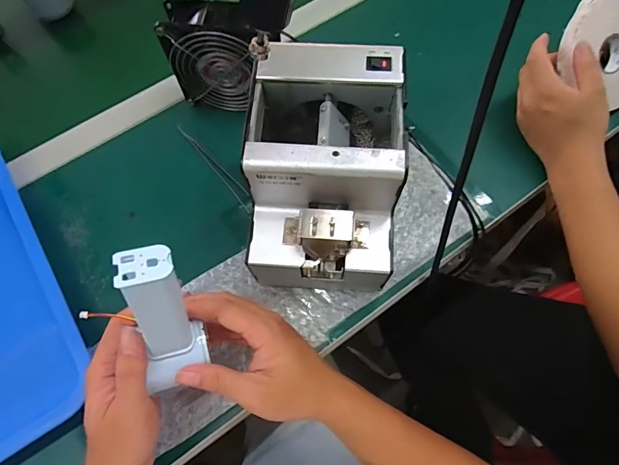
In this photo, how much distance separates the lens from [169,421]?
36.1 centimetres

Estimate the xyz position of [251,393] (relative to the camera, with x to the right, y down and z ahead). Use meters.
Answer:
(-0.044, 0.120, 0.301)

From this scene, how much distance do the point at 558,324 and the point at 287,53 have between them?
0.575 metres

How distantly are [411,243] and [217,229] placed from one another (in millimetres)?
208

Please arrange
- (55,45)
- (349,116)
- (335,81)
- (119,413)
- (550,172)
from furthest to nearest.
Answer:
(55,45), (550,172), (349,116), (335,81), (119,413)

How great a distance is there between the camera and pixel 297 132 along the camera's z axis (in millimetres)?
403

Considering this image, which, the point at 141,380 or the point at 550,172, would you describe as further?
the point at 550,172

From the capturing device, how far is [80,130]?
48.4 cm

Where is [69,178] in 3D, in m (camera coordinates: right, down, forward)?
(-0.279, -0.063, 0.469)

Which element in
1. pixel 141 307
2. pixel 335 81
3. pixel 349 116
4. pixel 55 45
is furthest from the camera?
pixel 55 45

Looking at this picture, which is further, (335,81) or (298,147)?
(335,81)

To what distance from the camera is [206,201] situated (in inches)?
17.69

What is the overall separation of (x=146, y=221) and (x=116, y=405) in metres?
0.214

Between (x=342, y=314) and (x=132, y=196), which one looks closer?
(x=342, y=314)

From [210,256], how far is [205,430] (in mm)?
166

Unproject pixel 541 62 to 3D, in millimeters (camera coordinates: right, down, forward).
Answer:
(242, -177, 420)

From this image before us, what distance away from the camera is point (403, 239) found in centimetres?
42.6

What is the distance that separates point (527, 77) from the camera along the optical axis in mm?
437

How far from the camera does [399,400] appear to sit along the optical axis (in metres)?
1.042

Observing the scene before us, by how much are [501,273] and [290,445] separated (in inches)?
32.55

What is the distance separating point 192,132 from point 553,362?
2.047 feet

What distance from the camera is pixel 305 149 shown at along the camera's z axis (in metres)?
0.303

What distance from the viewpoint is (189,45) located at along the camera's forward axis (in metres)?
0.411
